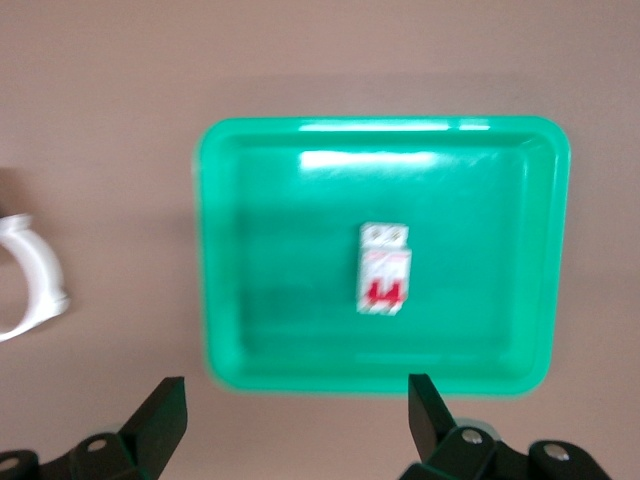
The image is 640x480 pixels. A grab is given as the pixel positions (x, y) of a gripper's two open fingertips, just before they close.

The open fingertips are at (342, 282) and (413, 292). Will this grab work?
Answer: Yes

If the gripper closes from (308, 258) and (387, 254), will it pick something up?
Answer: No

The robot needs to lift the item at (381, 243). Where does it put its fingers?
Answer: [[349, 261], [413, 266]]

